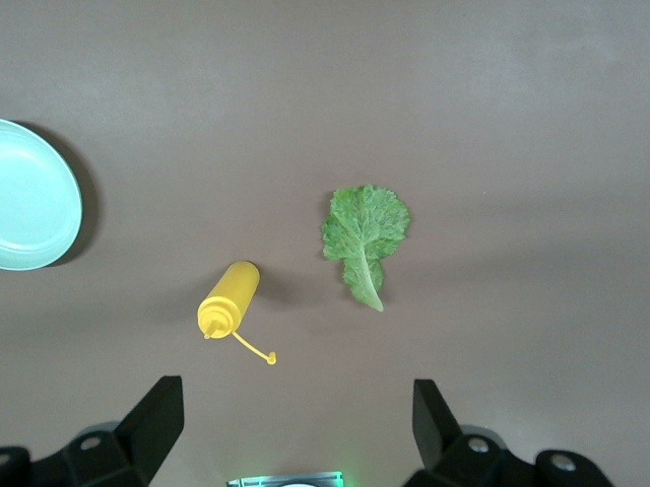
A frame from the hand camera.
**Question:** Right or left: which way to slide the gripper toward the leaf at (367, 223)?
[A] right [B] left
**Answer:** A

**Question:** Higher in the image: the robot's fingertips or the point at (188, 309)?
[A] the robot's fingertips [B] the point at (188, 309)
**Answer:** B

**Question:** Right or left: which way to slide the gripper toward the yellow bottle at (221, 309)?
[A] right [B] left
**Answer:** B

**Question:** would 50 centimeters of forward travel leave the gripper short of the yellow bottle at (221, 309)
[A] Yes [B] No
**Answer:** B

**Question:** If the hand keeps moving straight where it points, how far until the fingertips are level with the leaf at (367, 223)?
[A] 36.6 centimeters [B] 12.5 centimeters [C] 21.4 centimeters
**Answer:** A

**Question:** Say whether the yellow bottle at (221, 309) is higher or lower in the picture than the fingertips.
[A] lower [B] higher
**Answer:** B

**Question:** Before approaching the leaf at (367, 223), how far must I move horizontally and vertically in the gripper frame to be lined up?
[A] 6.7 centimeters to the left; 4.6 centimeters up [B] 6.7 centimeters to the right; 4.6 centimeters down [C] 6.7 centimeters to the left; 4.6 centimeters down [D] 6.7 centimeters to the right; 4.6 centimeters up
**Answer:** D

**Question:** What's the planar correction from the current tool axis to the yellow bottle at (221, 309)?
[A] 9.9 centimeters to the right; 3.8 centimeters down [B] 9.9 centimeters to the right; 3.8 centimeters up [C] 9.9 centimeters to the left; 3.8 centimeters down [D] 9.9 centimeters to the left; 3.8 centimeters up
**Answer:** C

